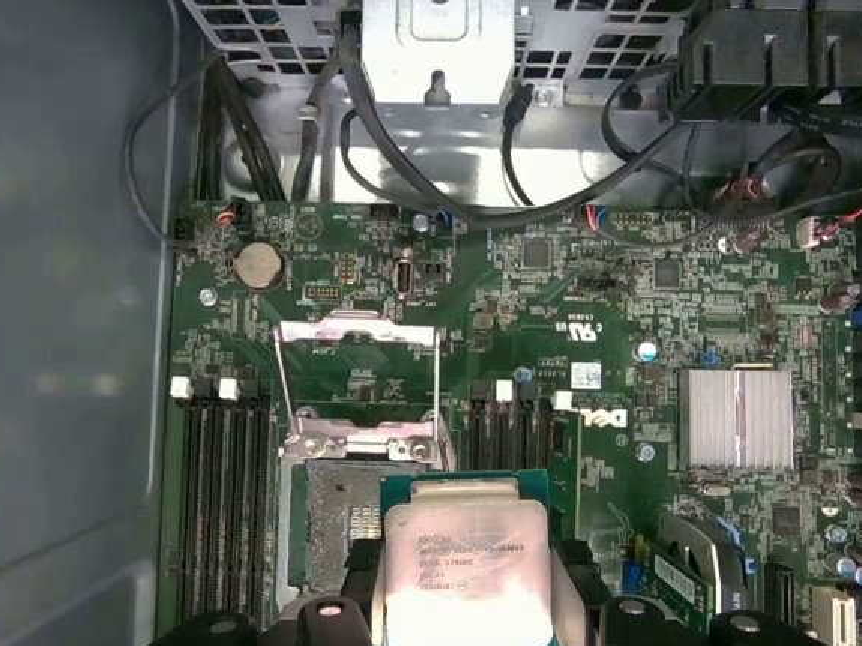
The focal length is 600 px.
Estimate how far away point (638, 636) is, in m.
0.10
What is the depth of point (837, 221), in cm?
26.1
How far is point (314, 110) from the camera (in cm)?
28.2
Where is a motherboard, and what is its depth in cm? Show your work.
Location: (672, 380)
Endpoints: (167, 410), (854, 440)
Size in the image = √((854 - 167)² + (440 - 410)²) = 688 px
True size ≈ 30.1 cm
Distance from the camera = focal length · true size / size in the image = 600 · 30.1 / 688 = 26.2 cm
